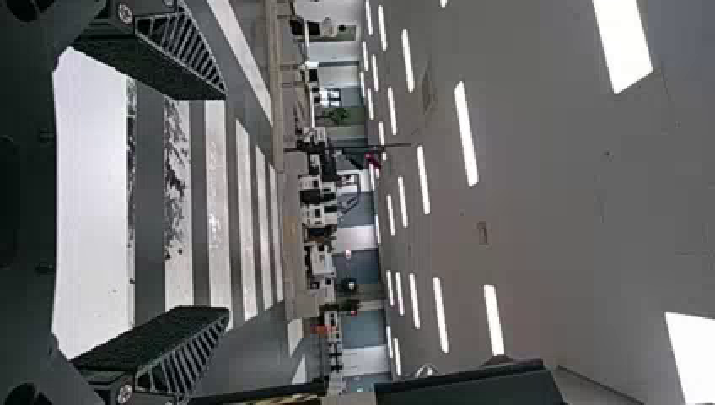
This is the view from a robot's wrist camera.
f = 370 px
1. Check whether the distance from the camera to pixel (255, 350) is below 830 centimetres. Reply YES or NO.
YES
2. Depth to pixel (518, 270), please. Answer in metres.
3.414 metres
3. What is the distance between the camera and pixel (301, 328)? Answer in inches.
319.1 inches
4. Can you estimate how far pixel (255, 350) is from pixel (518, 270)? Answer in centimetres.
293.3 centimetres
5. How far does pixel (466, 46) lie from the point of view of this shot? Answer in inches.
167.2 inches
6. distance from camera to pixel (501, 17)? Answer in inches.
131.8 inches
